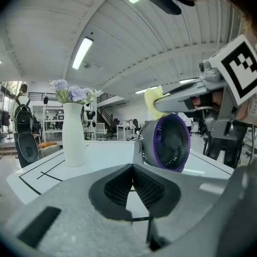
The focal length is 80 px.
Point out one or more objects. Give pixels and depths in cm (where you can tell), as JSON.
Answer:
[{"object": "small grey fan", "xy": [167, 141], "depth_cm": 18.0}, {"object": "white vase", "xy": [73, 133], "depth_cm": 24.9}, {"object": "black speaker", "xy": [25, 138]}]

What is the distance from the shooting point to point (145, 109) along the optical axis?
4587 millimetres

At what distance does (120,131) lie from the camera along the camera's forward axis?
403.8 cm

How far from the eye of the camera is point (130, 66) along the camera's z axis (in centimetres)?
214.6

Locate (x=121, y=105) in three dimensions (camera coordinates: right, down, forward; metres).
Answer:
(-0.468, -1.558, 5.024)

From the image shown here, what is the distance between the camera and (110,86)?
3654 mm

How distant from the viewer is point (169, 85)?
3250mm

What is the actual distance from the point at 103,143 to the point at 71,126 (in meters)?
0.345

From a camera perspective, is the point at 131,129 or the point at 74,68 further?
the point at 131,129

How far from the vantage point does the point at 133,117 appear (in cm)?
485.4

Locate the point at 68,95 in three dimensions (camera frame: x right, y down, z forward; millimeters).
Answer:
(-209, -114, 214)

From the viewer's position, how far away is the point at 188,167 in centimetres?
22.3

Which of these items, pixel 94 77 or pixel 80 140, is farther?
pixel 94 77

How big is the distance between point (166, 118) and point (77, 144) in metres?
0.313

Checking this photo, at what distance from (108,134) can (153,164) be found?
13.873 feet

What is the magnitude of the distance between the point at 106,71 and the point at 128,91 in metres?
2.115

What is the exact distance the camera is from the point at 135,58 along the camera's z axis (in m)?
1.778

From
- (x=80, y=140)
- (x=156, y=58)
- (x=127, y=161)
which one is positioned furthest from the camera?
(x=156, y=58)
